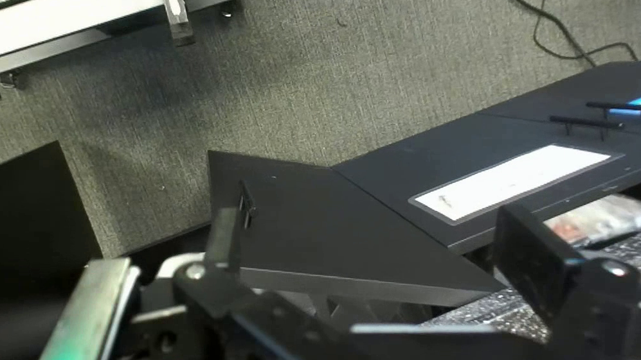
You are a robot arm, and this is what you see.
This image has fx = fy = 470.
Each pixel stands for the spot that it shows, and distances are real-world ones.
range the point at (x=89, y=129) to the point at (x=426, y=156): 80.0 centimeters
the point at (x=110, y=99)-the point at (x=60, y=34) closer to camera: the point at (x=60, y=34)
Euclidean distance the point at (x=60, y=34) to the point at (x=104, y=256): 89.5 centimeters
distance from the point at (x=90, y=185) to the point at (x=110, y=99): 22.5 centimeters
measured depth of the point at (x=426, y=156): 103.5 centimeters
